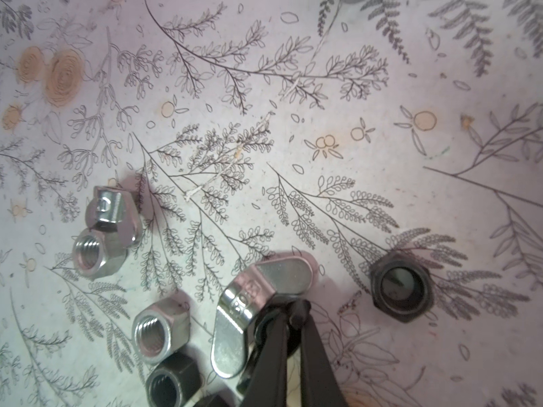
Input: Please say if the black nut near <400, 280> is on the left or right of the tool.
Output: right
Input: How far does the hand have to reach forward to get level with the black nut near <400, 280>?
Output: 8 mm
